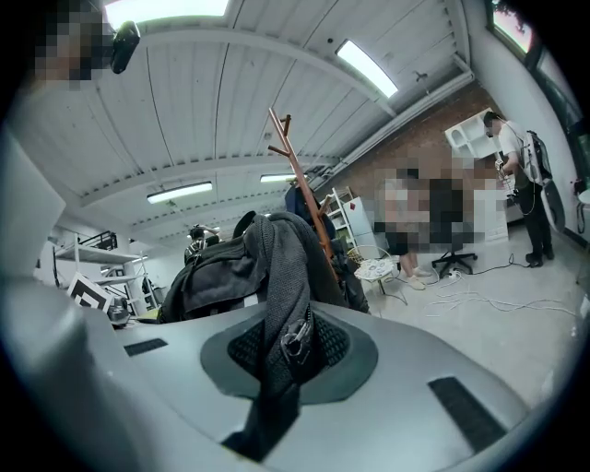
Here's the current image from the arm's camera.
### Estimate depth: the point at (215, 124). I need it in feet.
4.7ft

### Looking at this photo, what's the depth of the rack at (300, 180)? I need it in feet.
1.7ft

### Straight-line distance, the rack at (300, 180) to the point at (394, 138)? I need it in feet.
10.6ft

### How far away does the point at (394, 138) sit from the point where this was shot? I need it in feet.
7.3ft

